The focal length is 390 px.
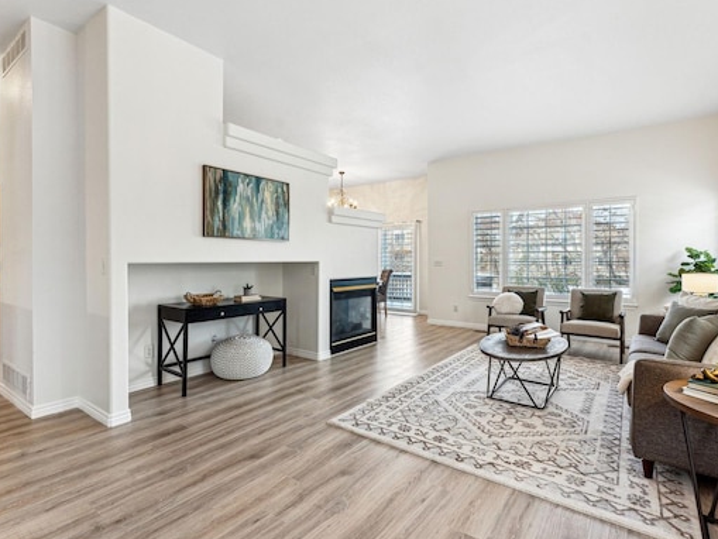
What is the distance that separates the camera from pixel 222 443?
2805mm

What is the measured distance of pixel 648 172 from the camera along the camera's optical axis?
525 cm

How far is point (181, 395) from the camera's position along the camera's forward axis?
3.78m

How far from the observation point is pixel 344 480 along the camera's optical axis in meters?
2.30

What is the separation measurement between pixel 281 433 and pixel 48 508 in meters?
1.28

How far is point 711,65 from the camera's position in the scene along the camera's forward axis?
11.8ft

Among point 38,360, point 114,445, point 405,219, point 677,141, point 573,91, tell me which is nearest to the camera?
point 114,445

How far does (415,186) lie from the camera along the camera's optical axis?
9.05 metres

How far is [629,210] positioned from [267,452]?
5.71 metres

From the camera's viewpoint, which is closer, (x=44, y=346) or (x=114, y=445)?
(x=114, y=445)

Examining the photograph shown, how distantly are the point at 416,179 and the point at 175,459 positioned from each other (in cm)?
763

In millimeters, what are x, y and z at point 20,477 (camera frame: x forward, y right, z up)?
(2471, -1938, -1202)

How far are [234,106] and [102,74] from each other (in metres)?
1.99

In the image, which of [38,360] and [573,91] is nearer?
[38,360]

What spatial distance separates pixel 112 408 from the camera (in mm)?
3164

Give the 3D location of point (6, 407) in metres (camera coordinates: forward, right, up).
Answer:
(3.61, -2.94, -1.16)

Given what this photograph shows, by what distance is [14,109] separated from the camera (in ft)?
11.8

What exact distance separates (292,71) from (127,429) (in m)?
3.51

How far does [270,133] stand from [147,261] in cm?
340

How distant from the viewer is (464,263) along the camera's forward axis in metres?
7.14

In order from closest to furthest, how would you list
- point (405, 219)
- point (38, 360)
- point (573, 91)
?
point (38, 360) < point (573, 91) < point (405, 219)

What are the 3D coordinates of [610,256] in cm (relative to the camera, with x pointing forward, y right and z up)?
(560, 379, 20)

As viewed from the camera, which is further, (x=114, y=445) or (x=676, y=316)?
(x=676, y=316)
